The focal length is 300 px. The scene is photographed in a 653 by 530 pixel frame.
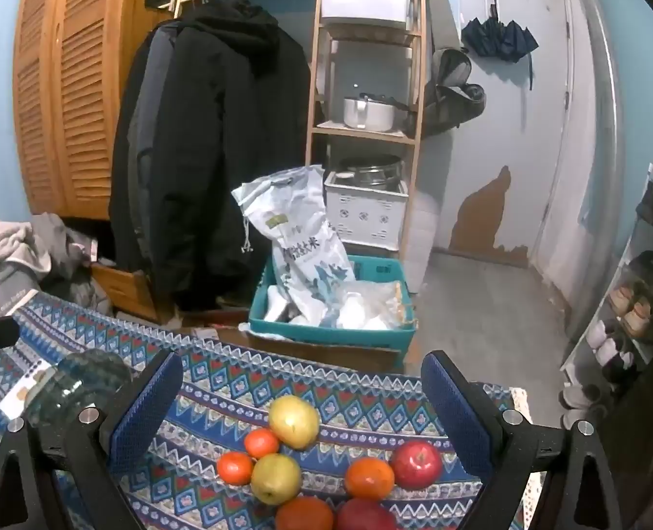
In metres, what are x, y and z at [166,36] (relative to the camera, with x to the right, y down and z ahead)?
(-0.384, -0.581, 0.508)

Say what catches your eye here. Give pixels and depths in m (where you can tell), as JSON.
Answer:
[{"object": "wooden shelf", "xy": [364, 134], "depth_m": 0.723}, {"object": "teal bin", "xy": [331, 315], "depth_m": 0.642}, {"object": "shoe rack", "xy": [645, 287]}]

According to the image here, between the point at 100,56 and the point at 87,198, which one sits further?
the point at 87,198

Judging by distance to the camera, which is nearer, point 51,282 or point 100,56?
point 100,56

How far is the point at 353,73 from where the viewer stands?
0.87 m

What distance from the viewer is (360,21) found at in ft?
1.87

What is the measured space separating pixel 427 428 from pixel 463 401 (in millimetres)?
389

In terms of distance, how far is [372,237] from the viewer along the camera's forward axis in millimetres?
814

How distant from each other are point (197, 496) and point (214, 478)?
0.121ft

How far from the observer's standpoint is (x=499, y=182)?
1.40 metres

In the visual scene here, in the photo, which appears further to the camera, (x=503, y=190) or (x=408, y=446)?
(x=503, y=190)

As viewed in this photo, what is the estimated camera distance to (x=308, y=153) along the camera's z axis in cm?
75.9

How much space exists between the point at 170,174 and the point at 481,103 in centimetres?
77.5

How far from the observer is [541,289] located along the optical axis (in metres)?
1.41

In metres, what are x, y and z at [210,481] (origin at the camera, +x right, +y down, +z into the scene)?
(-0.144, 0.281, 0.292)

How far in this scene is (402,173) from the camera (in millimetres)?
858

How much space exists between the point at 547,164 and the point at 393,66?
1.11 meters

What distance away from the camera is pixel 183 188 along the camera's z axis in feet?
1.92
